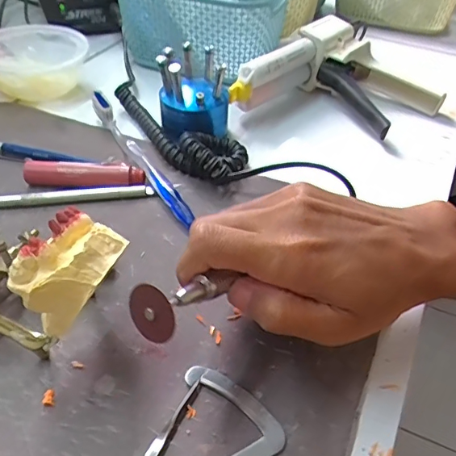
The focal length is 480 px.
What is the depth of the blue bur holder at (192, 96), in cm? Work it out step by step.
Edges: (188, 41), (188, 132)
Actual size parallel to the image plane ≈ 7.8 cm
Apparent size = 132 - 41 = 91 px
Distance from the camera = focal length * actual size / apparent size = 480 * 7.8 / 91 = 41.1 cm
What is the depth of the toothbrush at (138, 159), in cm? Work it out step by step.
Edges: (92, 96), (190, 224)
Actual size parallel to the image plane ≈ 12.8 cm
Apparent size = sqrt((190 - 92)^2 + (224 - 96)^2) = 161 px
Distance from the camera = focal length * actual size / apparent size = 480 * 12.8 / 161 = 38.2 cm
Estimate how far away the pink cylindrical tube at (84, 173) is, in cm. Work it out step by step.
Edges: (22, 173), (146, 178)
Actual size parallel to the image plane ≈ 9.2 cm
Apparent size = sqrt((146 - 22)^2 + (178 - 173)^2) = 124 px
Distance from the camera = focal length * actual size / apparent size = 480 * 9.2 / 124 = 35.6 cm
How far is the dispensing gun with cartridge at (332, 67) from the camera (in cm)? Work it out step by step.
Edges: (239, 67), (441, 107)
Actual size parallel to the image plane ≈ 19.2 cm
Apparent size = sqrt((441 - 239)^2 + (107 - 67)^2) = 206 px
Distance from the camera = focal length * actual size / apparent size = 480 * 19.2 / 206 = 44.7 cm
